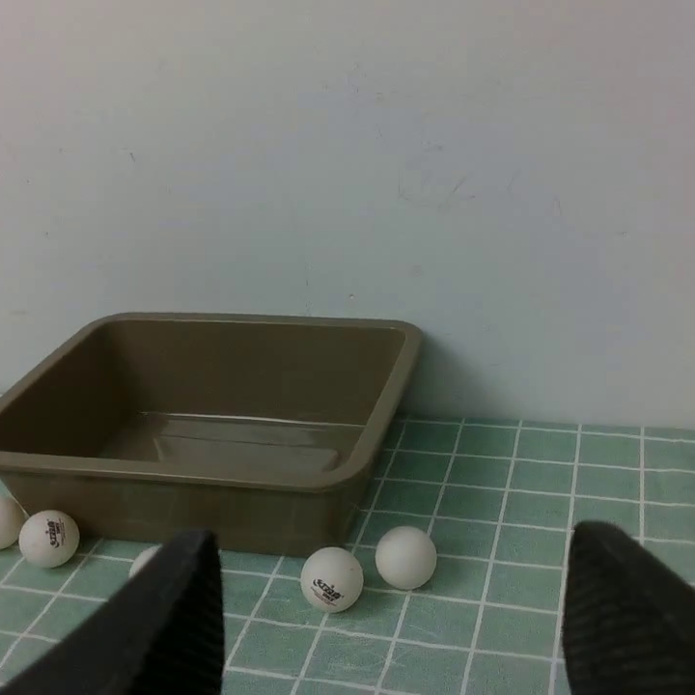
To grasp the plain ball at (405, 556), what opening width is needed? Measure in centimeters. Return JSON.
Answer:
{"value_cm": 3.9}
